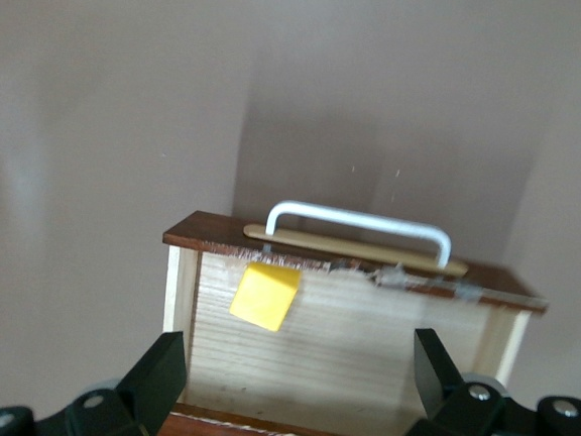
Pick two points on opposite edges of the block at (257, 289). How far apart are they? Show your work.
Actual size: about 5.1 cm
Endpoints: (239, 282), (291, 303)
Size in the image = sqrt((291 - 239)^2 + (303 - 282)^2) = 56 px
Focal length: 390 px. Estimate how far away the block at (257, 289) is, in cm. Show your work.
Distance = focal length * actual size / size in the image = 390 * 5.1 / 56 = 35.5 cm
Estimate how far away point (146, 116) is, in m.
0.47
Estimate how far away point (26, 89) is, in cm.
46.9
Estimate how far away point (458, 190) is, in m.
0.48
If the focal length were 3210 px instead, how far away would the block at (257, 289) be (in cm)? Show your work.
Distance = focal length * actual size / size in the image = 3210 * 5.1 / 56 = 292.3 cm
